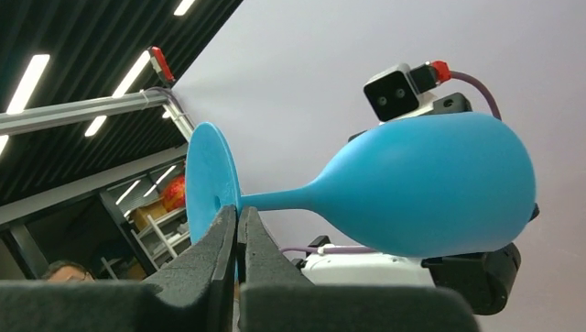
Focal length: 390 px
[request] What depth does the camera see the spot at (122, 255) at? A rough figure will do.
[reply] The spot at (122, 255) sits about 4482 mm away.
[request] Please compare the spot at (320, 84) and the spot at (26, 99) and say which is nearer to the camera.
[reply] It's the spot at (320, 84).
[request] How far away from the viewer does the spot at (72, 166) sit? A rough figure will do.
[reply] It's roughly 3922 mm from the lens.
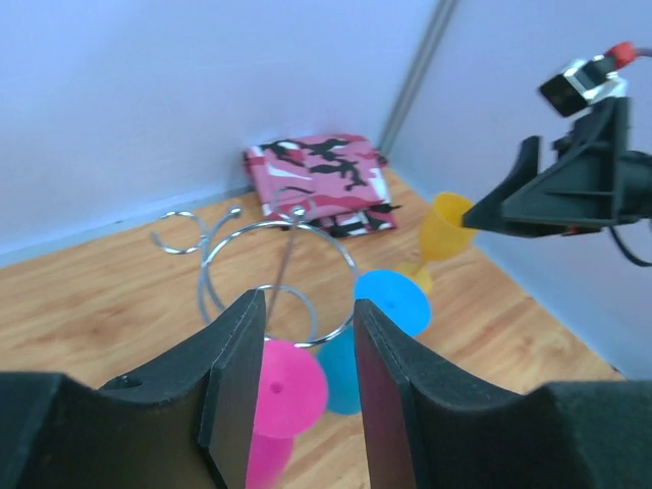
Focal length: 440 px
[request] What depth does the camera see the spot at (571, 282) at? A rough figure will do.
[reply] The spot at (571, 282) sits about 843 mm away.
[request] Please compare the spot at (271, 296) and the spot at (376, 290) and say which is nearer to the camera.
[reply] It's the spot at (376, 290).
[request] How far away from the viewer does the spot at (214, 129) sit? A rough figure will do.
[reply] It's roughly 706 mm from the lens.
